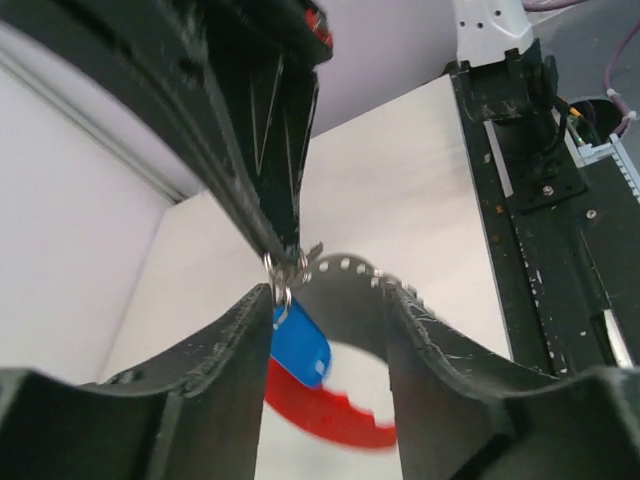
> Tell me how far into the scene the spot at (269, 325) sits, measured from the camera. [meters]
~0.137 m
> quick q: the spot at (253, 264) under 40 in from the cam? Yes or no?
Yes
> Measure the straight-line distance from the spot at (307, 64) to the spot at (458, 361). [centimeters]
~13.6 cm
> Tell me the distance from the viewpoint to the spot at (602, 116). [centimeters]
~49.0 cm
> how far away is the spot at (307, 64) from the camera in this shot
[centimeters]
~17.3 cm
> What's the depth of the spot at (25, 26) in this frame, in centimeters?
~12.2 cm
